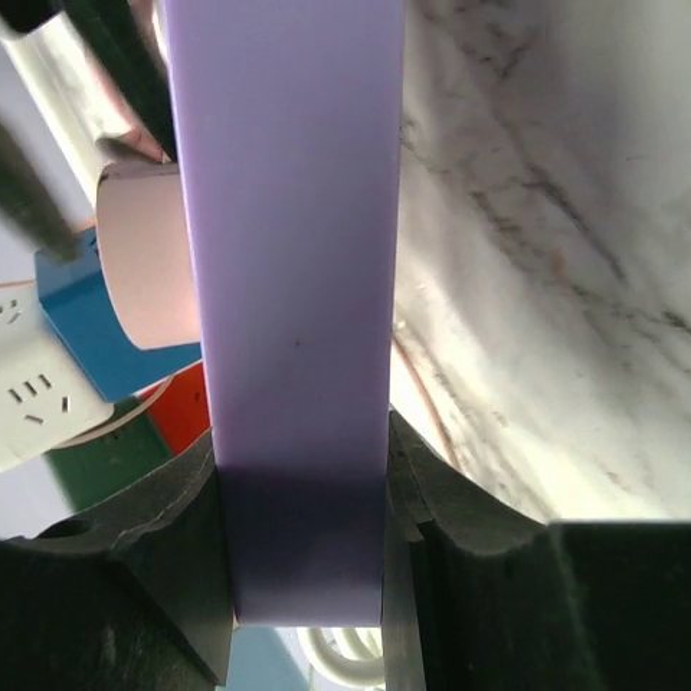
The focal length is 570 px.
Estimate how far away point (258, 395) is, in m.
0.09
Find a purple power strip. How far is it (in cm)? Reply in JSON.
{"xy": [288, 85], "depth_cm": 7.1}
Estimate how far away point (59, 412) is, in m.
0.26
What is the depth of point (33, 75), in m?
0.55
